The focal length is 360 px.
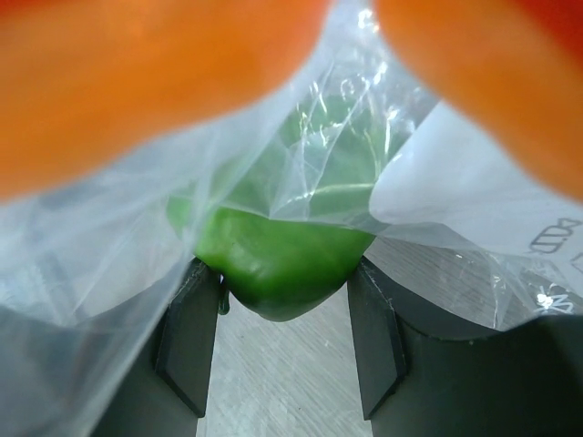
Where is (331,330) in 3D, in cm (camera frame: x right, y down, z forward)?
(2.6, 7.5, 23.9)

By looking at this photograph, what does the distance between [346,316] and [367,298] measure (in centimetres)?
13.5

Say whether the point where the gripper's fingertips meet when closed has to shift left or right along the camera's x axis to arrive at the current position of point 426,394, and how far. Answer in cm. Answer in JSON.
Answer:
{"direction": "right", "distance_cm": 2.7}

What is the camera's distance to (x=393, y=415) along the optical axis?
0.271 feet

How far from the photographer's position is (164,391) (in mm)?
78

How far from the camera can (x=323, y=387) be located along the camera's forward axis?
0.23 metres

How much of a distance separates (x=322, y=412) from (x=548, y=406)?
219 mm

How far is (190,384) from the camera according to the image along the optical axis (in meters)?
0.10

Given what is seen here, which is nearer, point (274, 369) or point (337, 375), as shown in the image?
point (337, 375)

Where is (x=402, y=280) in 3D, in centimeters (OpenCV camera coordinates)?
(6.8, 3.9, 22.2)

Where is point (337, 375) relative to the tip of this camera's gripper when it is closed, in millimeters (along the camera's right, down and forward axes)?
(32, 84, 80)

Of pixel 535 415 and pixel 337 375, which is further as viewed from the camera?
pixel 337 375

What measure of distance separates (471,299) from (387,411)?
136 mm

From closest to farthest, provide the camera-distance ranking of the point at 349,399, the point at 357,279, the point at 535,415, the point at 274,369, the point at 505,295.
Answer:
the point at 535,415 < the point at 357,279 < the point at 505,295 < the point at 349,399 < the point at 274,369

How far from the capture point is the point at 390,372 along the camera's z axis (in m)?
0.08

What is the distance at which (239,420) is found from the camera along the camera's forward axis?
261mm

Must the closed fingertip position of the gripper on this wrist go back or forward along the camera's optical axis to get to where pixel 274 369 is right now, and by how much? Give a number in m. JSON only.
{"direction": "forward", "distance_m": 0.106}

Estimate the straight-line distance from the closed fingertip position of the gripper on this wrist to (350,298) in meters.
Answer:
0.03

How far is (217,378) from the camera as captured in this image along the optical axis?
28.0cm

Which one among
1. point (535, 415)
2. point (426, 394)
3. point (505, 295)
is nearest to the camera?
point (535, 415)

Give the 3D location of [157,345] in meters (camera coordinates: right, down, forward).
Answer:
(-0.028, 0.027, 0.074)

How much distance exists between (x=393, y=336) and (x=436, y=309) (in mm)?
14

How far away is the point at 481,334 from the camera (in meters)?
0.07

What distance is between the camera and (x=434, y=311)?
0.277 ft

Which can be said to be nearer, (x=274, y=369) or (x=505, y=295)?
(x=505, y=295)

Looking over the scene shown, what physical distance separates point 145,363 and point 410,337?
51 mm
